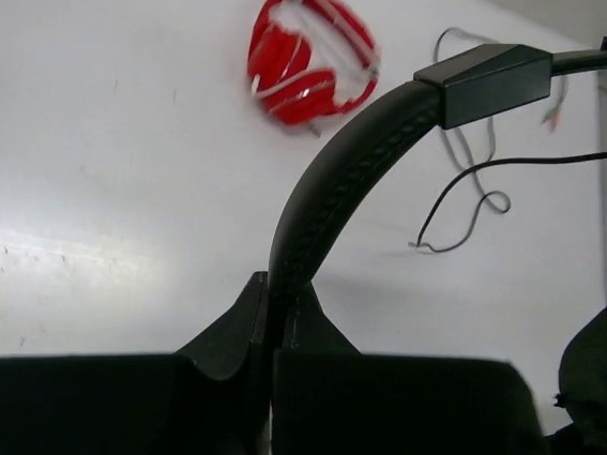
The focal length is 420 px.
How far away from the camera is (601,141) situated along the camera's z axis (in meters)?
0.77

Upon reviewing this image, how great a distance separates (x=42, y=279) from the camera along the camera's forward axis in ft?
1.36

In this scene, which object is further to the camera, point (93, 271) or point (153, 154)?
point (153, 154)

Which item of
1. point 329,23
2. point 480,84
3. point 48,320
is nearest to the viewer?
point 480,84

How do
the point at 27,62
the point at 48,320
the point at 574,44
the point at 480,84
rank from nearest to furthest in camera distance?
the point at 480,84, the point at 48,320, the point at 27,62, the point at 574,44

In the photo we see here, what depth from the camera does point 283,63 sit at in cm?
47.0

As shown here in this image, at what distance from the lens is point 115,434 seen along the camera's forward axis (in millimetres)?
30

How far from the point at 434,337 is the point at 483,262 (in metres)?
0.14

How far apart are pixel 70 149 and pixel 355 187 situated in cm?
43.5

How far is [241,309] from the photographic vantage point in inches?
4.24

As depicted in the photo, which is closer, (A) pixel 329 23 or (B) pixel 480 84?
(B) pixel 480 84

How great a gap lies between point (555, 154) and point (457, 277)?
12.19 inches

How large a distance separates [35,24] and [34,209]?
0.20 metres

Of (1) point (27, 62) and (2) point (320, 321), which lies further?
(1) point (27, 62)

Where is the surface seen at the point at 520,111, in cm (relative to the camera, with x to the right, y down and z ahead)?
(36.2, -19.3, 70.3)

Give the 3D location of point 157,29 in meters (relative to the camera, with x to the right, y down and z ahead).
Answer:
(-0.172, -0.235, 0.499)

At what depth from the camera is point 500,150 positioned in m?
0.67

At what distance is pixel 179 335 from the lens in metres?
0.45

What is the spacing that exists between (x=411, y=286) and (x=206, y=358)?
523mm

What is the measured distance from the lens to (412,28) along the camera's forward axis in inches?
25.36

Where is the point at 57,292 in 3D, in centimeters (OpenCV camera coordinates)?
(-24.8, 6.6, 41.7)

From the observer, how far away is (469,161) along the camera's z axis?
643 millimetres

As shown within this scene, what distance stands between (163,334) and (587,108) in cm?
81.4
